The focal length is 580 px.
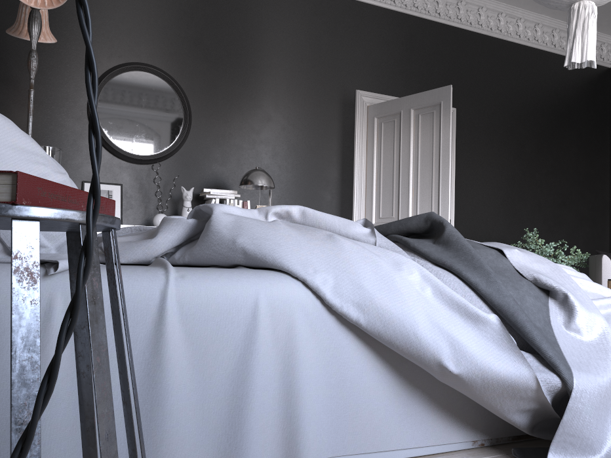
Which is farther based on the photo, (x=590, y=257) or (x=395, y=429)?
(x=590, y=257)

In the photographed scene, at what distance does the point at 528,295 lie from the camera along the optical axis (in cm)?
191

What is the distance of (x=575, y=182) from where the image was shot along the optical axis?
7.89m

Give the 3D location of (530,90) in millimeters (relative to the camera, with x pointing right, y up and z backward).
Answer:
(2910, 1787, -7578)

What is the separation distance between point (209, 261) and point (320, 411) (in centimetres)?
57

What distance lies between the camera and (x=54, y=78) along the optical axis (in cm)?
498

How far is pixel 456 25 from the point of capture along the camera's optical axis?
7.03 m

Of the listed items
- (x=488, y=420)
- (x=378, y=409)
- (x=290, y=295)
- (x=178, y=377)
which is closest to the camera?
(x=178, y=377)

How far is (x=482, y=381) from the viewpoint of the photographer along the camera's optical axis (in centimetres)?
167

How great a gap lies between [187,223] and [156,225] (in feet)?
10.4

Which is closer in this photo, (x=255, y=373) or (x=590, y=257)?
(x=255, y=373)

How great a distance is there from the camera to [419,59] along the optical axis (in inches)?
267

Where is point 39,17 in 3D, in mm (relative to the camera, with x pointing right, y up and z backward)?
(-1637, 1300, -3583)

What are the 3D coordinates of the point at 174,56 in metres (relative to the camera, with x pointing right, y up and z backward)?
(-1.23, 1.62, -5.47)

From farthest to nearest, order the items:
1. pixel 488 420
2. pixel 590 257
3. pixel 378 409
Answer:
pixel 590 257, pixel 488 420, pixel 378 409

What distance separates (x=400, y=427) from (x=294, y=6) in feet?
17.0

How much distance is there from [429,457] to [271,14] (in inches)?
200

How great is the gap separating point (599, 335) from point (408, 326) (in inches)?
25.9

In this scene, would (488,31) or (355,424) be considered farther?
(488,31)

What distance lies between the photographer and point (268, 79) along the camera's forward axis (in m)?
5.90

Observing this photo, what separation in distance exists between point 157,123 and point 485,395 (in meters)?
4.34

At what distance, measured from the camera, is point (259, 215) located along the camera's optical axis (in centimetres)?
210

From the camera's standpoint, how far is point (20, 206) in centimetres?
78
